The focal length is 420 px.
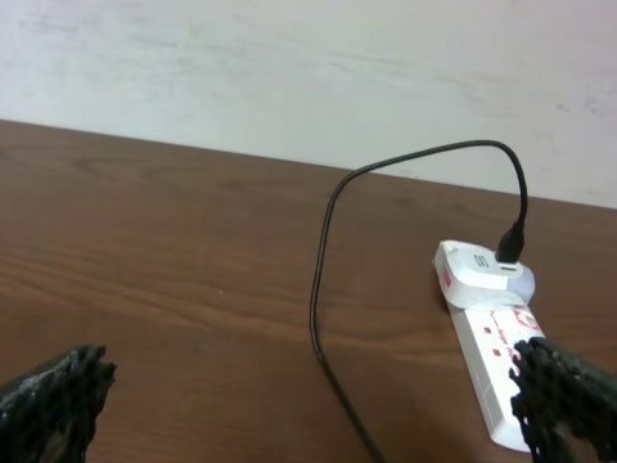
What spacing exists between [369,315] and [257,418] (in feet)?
0.44

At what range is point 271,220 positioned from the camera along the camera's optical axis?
1.518 ft

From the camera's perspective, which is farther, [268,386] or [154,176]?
[154,176]

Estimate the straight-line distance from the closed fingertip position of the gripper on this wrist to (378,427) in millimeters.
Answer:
199

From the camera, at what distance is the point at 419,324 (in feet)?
1.15

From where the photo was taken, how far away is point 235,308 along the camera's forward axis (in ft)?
1.12

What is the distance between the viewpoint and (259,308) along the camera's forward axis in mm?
345

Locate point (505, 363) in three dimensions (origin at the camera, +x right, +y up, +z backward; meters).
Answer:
(0.137, -0.092, -0.292)

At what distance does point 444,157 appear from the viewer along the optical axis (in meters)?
0.60

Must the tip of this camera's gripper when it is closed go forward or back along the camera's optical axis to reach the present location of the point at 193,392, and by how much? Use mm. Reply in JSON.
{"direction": "forward", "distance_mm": 176}

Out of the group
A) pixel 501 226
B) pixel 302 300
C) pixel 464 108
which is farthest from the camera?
pixel 464 108

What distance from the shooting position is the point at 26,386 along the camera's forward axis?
0.224 ft

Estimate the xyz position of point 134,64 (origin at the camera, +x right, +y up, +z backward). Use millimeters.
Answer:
(-238, 227, -560)

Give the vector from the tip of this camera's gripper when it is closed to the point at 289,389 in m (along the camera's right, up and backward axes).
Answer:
(-0.011, -0.072, -0.186)

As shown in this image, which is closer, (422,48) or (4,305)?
(4,305)

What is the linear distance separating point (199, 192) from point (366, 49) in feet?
0.92

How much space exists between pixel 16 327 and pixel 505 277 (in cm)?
37.6

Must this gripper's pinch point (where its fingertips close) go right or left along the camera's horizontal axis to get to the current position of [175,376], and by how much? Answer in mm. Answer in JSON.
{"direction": "left", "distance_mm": 88}

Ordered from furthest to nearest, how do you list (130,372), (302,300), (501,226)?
(501,226), (302,300), (130,372)

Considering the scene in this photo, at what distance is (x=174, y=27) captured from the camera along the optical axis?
53.3cm

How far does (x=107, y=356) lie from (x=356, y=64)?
446mm

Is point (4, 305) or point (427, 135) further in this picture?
point (427, 135)

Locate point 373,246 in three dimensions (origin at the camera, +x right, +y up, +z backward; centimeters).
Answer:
(6.8, -1.6, -44.2)

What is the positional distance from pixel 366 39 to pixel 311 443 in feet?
1.53

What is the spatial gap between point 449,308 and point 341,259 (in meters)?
0.11

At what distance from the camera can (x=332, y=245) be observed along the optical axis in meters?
0.44

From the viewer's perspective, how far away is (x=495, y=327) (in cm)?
31.9
